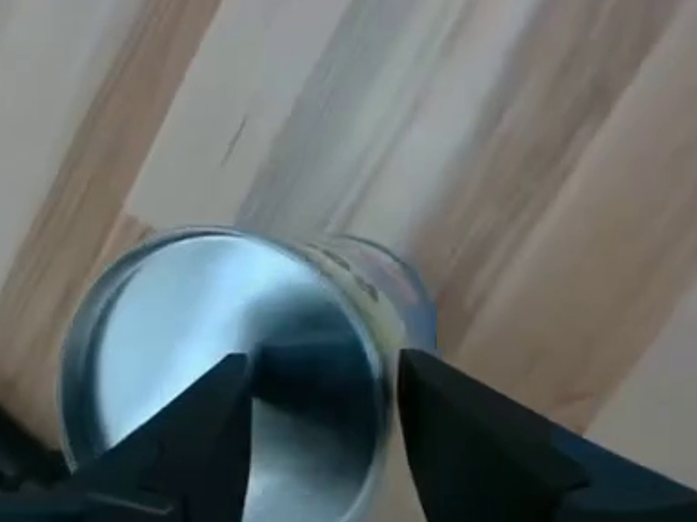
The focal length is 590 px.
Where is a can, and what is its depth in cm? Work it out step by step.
Pixel: (317, 306)
Opposite edges: (73, 322), (385, 447)
Apparent span = √((385 − 73)² + (447 − 322)²) = 336 px
Actual span ≈ 6.5 cm
Distance = focal length × actual span ÷ apparent span = 590 × 6.5 ÷ 336 = 11.4 cm
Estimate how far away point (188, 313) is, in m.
0.113
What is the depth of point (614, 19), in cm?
17.2
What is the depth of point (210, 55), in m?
0.216
